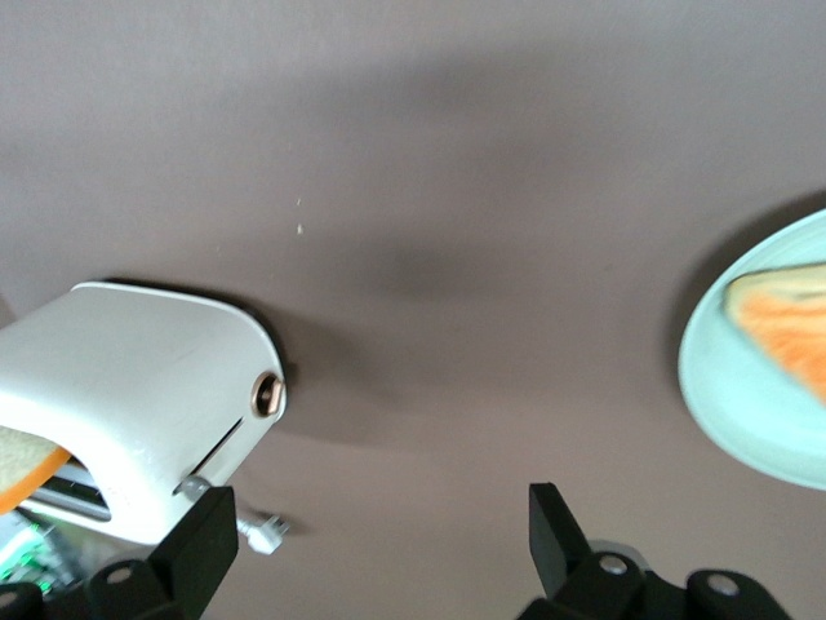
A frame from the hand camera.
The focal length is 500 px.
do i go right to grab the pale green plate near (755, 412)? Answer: Yes.
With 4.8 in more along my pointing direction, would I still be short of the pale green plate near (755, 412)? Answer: Yes.
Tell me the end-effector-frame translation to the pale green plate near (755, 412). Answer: 8.9 in right, then 1.3 in down, then 6.3 in forward.
